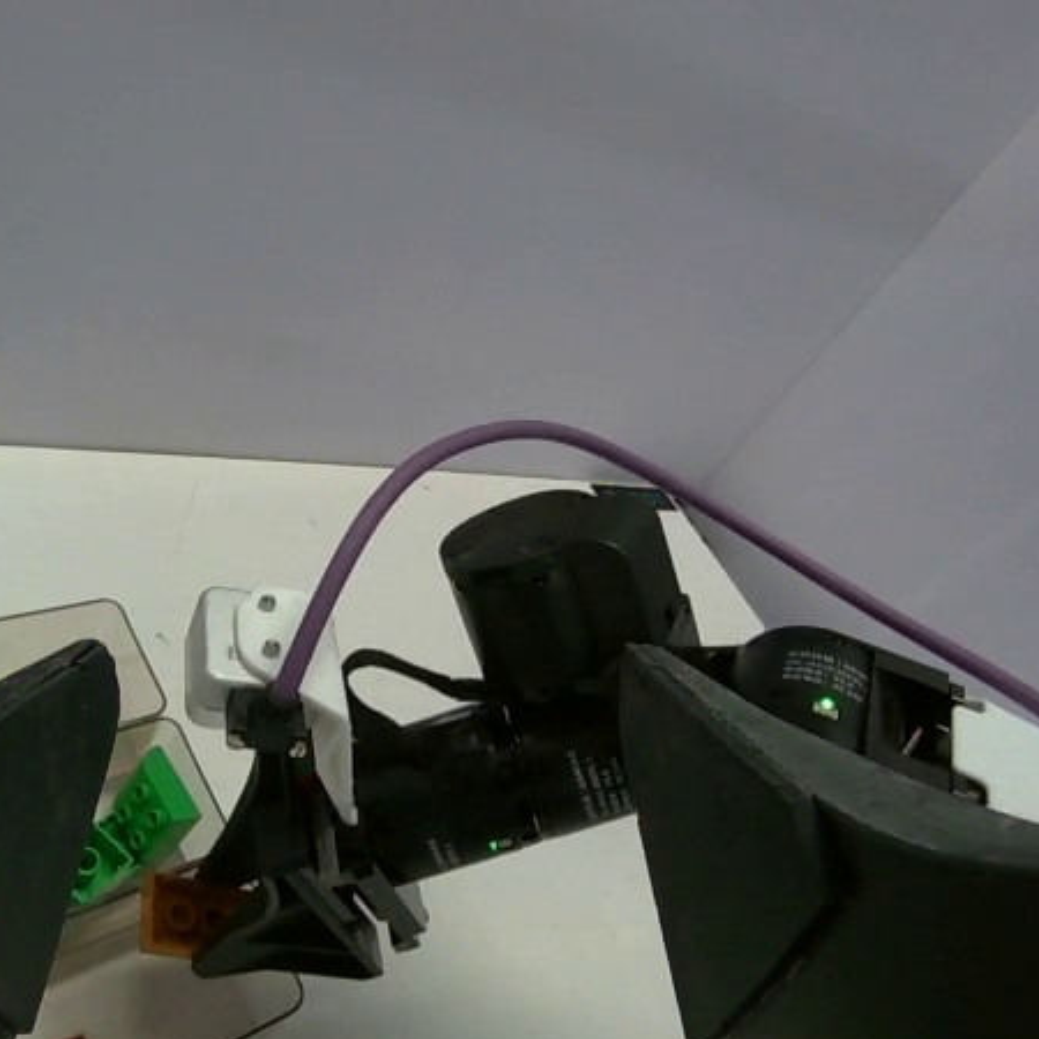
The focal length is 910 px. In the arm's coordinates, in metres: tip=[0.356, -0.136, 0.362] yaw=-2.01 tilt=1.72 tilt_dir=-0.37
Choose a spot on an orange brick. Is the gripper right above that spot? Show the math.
Orange brick: pixel (190, 908)
Where the gripper would land: below the picture
Gap right in the picture: about 0.023 m
Gap up in the picture: about 0.080 m
Picture right, in the arm's axes = (cos(yaw), sin(yaw)) = (cos(-2.01), sin(-2.01)) = (-0.425, -0.905)
Picture up, in the arm's axes = (-sin(yaw), cos(yaw)) = (0.905, -0.425)
Move = gap right * picture right + gap up * picture up = 0.023 * (-0.425, -0.905) + 0.080 * (0.905, -0.425) = (0.063, -0.055) m
New position = tip + move = (0.356, -0.136) + (0.063, -0.055) = (0.419, -0.191) m
Distance to move = sqrt(0.063^2 + (-0.055)^2) = 0.084 m
Lined up (within 0.02 m)? 0.084 >= 0.02, so no
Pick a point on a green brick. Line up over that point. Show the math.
Green brick: pixel (128, 823)
Where the gripper would land: below the picture
Gap right in the picture: about -0.001 m
Gap up in the picture: about 0.155 m
Picture right, in the arm's axes = (cos(yaw), sin(yaw)) = (cos(-2.01), sin(-2.01)) = (-0.425, -0.905)
Picture up, in the arm's axes = (-sin(yaw), cos(yaw)) = (0.905, -0.425)
Move = gap right * picture right + gap up * picture up = -0.001 * (-0.425, -0.905) + 0.155 * (0.905, -0.425) = (0.141, -0.065) m
New position = tip + move = (0.356, -0.136) + (0.141, -0.065) = (0.497, -0.201) m
Distance to move = sqrt(0.141^2 + (-0.065)^2) = 0.155 m
Lined up to begin with (within 0.02 m)? 0.155 >= 0.02, so no
